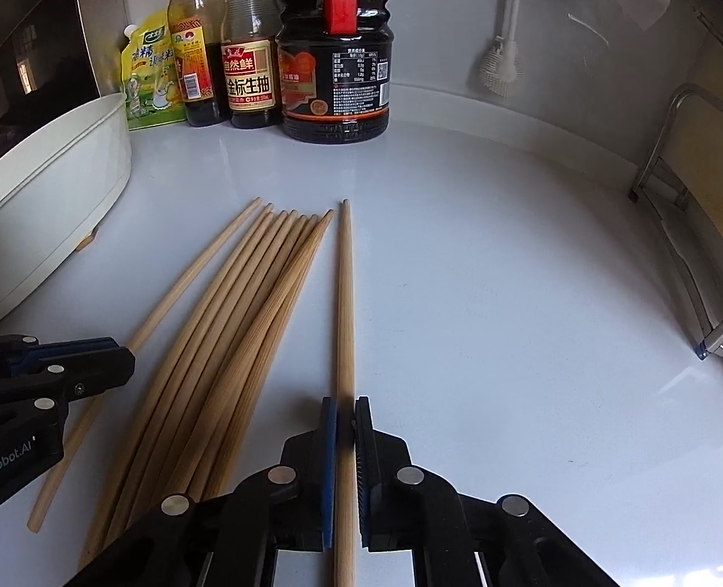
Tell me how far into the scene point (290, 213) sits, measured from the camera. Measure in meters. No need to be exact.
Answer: 0.20
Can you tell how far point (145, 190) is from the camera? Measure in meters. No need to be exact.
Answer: 0.23
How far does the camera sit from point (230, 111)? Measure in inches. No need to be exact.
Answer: 13
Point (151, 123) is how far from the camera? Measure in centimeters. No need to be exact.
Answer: 35
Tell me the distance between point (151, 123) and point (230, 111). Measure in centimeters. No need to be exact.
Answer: 13
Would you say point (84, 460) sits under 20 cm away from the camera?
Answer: Yes
